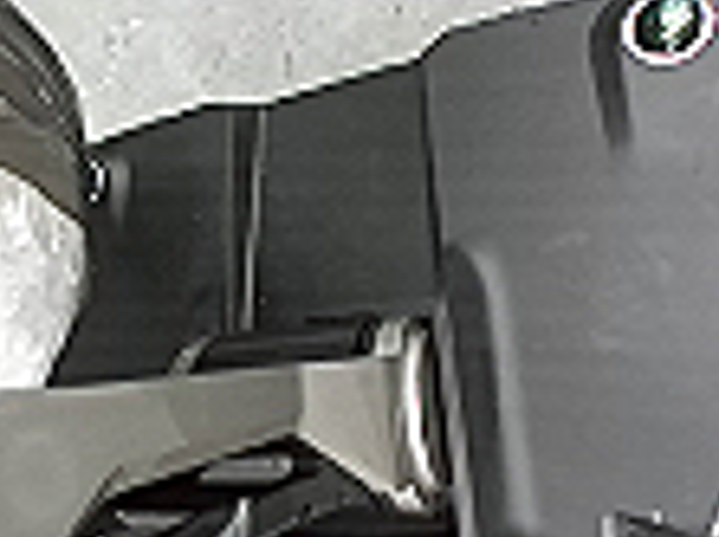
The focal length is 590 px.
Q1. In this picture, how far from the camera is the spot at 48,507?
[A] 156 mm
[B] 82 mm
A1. [A] 156 mm

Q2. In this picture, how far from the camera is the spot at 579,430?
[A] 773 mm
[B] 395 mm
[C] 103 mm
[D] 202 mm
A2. [B] 395 mm

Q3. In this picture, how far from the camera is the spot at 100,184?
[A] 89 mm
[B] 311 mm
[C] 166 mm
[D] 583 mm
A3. [D] 583 mm

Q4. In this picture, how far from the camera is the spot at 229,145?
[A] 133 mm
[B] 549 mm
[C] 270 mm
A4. [B] 549 mm

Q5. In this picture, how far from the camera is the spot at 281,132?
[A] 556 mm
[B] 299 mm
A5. [A] 556 mm

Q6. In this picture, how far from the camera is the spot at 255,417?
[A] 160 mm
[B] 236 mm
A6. [B] 236 mm

